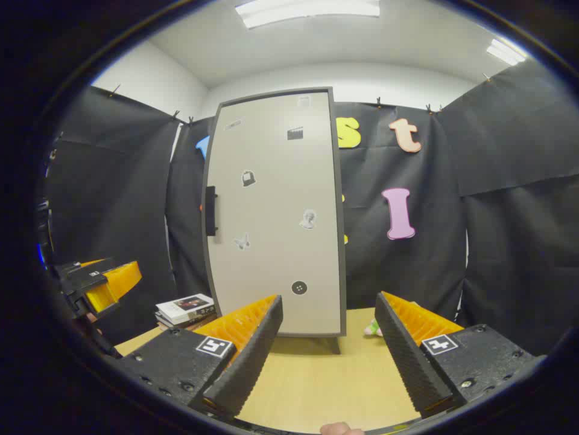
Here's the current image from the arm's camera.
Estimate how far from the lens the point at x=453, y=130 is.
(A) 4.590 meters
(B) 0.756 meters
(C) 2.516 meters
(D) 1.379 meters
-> (B)
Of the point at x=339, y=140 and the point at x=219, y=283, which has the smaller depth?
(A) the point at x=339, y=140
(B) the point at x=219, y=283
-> (B)
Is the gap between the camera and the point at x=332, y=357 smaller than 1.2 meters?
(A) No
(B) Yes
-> (B)
